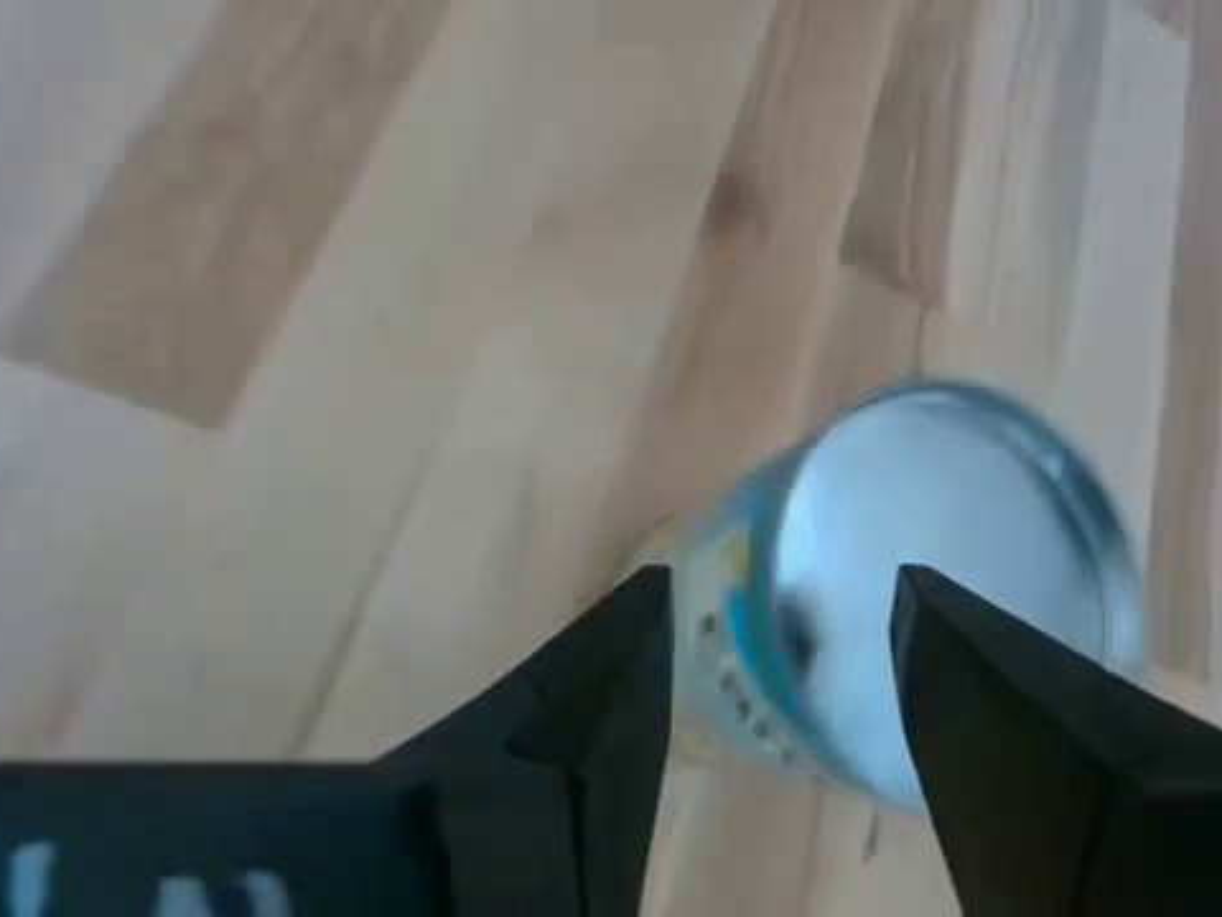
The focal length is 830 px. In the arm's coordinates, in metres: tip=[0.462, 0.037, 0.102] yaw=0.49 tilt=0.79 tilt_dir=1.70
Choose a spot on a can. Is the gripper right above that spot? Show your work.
Can: at (940, 482)
Spot straight below the gripper: (743, 622)
Gap right in the picture ≈ 0.035 m
Gap up in the picture ≈ 0.025 m
Picture right, in the arm's axes = (cos(yaw), sin(yaw)) = (cos(0.49), sin(0.49)) = (0.882, 0.471)
Picture up, in the arm's axes = (-sin(yaw), cos(yaw)) = (-0.471, 0.882)
Move = gap right * picture right + gap up * picture up = 0.035 * (0.882, 0.471) + 0.025 * (-0.471, 0.882) = (0.019, 0.039) m
Goal = tip + move = (0.462, 0.037) + (0.019, 0.039) = (0.481, 0.076) m
Distance to move = sqrt(0.019^2 + 0.039^2) = 0.043 m
Lined up (within 0.02 m)? 0.043 >= 0.02, so no
